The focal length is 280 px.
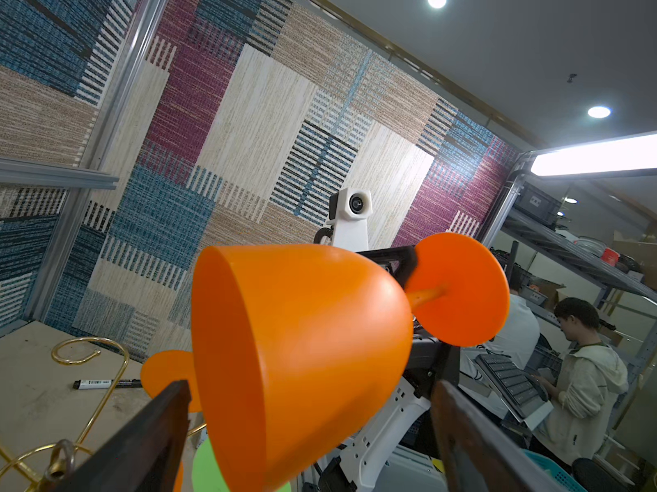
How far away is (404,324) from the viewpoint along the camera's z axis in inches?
4.87

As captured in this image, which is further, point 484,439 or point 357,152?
point 357,152

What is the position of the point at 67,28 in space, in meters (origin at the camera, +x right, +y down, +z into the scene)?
(-0.459, -0.359, 0.441)

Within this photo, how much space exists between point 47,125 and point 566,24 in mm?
2386

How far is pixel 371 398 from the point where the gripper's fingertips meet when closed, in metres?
0.026

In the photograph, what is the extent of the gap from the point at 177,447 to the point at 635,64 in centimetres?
261.1

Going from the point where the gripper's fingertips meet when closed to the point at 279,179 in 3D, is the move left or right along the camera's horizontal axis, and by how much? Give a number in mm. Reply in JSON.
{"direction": "left", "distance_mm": 123}

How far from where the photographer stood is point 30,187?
51.3 cm

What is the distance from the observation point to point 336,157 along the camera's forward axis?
726mm

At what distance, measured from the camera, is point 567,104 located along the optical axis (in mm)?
2180

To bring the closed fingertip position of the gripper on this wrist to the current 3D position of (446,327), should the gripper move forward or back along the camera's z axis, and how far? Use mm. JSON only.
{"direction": "forward", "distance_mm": 108}

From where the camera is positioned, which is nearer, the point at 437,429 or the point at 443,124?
the point at 437,429

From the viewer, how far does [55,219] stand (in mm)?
613

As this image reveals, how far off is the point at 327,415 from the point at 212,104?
741 millimetres

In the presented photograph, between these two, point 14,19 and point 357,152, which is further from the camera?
point 357,152

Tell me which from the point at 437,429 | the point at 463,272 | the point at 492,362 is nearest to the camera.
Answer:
the point at 437,429

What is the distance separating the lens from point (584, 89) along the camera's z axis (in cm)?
198.6

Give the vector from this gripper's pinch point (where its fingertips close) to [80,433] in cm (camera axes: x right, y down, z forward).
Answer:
(-43.4, 26.4, 37.3)

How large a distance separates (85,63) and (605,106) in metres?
2.924

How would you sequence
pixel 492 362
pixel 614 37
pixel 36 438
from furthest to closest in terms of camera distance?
pixel 614 37
pixel 492 362
pixel 36 438

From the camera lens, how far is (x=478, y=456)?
79mm

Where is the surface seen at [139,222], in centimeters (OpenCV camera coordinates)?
(-48.7, -5.7, 67.5)

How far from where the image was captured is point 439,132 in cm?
76.8

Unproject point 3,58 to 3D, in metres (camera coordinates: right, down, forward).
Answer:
(-0.486, -0.263, 0.368)

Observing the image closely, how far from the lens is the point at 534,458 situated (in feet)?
4.415

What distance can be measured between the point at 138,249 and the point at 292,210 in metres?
0.411

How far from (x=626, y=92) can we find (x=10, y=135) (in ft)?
9.635
